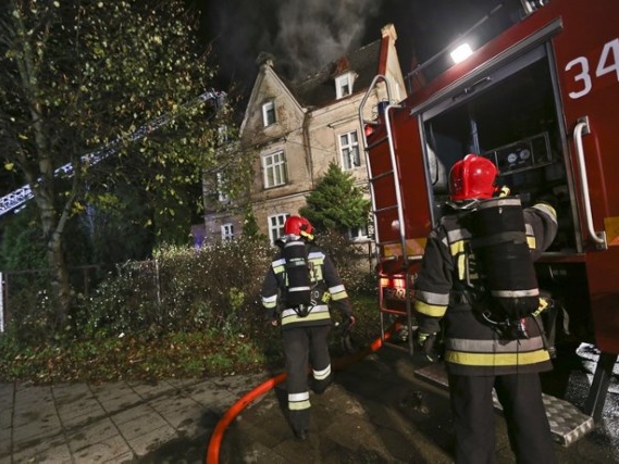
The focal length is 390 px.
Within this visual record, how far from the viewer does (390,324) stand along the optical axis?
14.8 ft

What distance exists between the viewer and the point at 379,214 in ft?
14.1

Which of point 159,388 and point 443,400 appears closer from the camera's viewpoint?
point 443,400

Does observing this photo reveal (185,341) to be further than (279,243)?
Yes

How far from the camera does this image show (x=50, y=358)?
19.5ft

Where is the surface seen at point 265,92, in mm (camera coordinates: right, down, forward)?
(-2202, -7026, 19587)

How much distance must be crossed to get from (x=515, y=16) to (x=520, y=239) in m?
1.86

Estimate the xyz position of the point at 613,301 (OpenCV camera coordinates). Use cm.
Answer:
(168, 38, 220)

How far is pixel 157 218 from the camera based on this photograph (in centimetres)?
1463

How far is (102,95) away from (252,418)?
5.78 metres

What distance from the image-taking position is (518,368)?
80.1 inches

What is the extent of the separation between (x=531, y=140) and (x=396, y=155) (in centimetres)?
117

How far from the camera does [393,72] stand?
17543 millimetres

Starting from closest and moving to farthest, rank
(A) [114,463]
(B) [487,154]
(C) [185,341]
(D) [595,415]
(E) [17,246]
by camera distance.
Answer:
(D) [595,415] < (A) [114,463] < (B) [487,154] < (C) [185,341] < (E) [17,246]

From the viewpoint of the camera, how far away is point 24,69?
621 cm

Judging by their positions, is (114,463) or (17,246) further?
(17,246)

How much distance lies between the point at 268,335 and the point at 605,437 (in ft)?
14.2

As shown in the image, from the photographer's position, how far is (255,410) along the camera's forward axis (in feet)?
12.2

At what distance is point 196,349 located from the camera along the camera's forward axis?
5.89m

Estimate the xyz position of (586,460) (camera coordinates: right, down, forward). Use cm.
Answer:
(175, 144, 250)

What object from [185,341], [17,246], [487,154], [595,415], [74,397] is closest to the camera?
[595,415]

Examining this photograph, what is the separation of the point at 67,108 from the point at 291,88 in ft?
47.2

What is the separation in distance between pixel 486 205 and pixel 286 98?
18065mm
